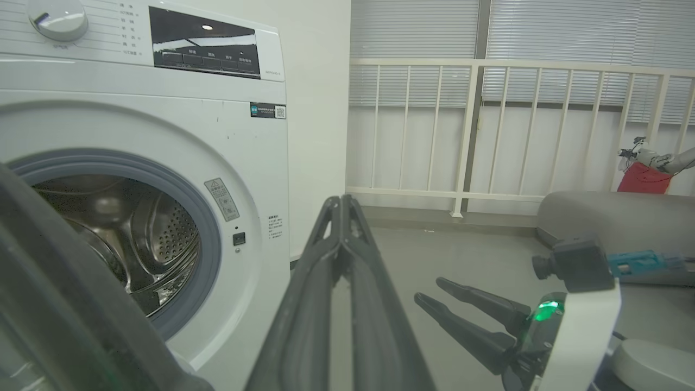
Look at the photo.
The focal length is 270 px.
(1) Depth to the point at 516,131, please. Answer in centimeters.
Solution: about 169cm
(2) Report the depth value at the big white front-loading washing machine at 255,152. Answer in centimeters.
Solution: about 46cm
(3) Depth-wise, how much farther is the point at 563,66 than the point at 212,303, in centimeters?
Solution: about 100cm
